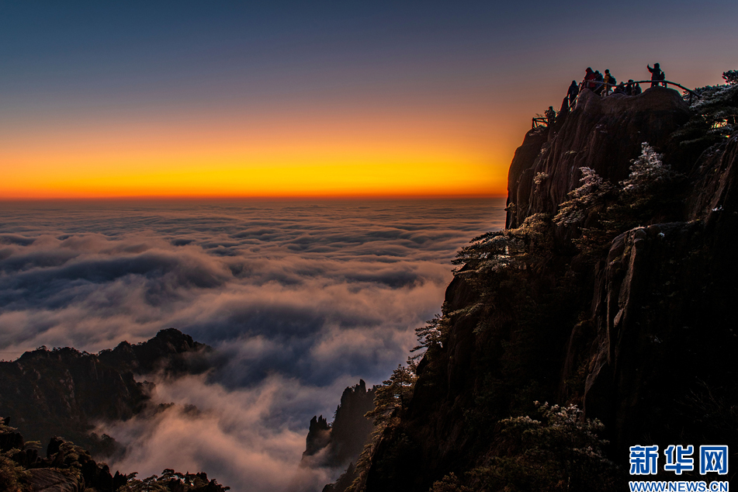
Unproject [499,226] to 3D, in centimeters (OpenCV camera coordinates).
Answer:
(2789, -397, 7209)

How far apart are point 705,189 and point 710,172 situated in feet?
2.60

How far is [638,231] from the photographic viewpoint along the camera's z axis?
1010 cm

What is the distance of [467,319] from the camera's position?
19.4m

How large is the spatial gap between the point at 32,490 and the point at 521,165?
4161cm

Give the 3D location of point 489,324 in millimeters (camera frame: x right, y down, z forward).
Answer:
(6022, 3982, 16794)

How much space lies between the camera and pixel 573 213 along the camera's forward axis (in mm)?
15195

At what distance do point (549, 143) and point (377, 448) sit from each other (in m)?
23.8

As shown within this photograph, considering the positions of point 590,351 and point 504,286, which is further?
point 504,286

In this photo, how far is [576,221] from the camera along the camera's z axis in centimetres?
1613

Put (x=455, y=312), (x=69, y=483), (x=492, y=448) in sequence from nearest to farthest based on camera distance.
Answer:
(x=492, y=448) → (x=455, y=312) → (x=69, y=483)

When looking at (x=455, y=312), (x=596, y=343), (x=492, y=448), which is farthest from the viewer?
(x=455, y=312)

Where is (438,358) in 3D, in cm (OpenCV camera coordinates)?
(437, 708, 2094)

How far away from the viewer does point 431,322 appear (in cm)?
2228

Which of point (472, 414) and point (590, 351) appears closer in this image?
point (590, 351)

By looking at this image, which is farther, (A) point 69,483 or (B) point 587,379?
(A) point 69,483

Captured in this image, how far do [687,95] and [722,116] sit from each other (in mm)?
6006

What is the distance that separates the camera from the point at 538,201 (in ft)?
73.0

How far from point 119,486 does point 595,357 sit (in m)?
38.8

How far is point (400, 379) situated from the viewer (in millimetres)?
24205

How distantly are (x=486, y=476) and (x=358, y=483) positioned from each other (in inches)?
685

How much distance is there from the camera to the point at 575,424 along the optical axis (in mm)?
8409

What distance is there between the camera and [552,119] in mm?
29508
